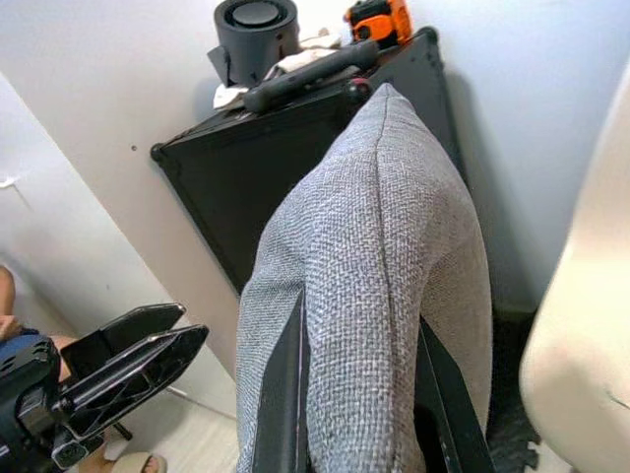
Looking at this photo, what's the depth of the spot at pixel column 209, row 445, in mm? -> 1147 millimeters
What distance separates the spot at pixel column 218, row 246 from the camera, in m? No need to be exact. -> 0.82 meters
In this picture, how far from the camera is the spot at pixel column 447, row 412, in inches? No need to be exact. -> 3 inches
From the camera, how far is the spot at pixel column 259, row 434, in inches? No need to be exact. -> 3 inches
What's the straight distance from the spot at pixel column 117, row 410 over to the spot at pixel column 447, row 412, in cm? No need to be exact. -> 19 centimeters
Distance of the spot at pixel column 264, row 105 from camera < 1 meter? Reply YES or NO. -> YES
